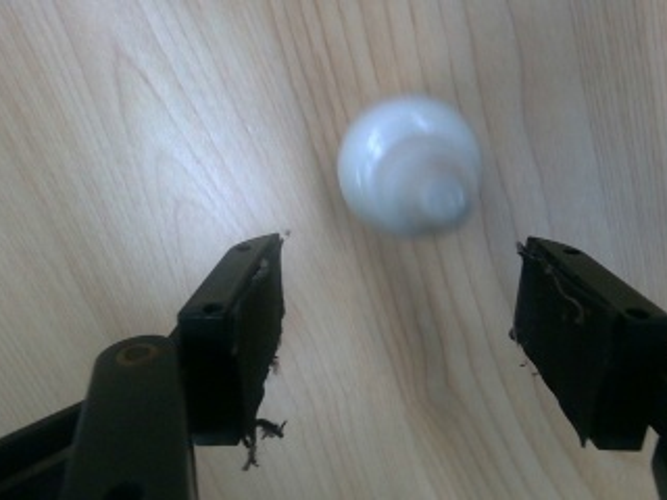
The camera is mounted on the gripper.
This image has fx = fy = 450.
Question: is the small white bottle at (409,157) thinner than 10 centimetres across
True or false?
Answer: True

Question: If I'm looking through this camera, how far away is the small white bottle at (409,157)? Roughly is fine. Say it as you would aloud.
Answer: Fourteen centimetres

